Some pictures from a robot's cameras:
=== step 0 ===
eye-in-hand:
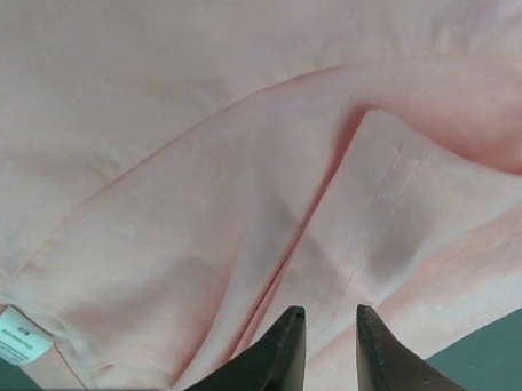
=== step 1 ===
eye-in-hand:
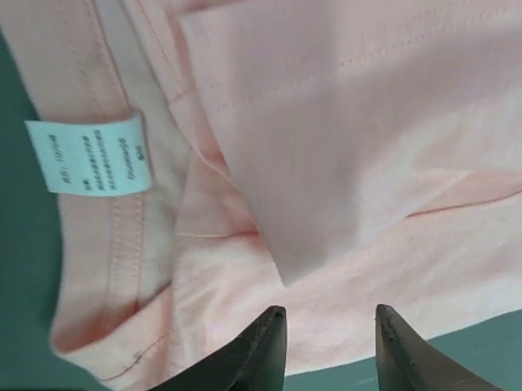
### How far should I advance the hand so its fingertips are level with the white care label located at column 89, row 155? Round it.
Along the tool axis, the white care label located at column 89, row 155 sits beyond the tool tip by 4 cm.

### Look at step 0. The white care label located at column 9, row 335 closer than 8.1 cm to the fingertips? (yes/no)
no

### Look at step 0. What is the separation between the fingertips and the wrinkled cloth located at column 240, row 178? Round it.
Distance from the claw tips to the wrinkled cloth located at column 240, row 178 is estimated at 6 cm.

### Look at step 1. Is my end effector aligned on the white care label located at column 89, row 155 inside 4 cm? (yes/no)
no

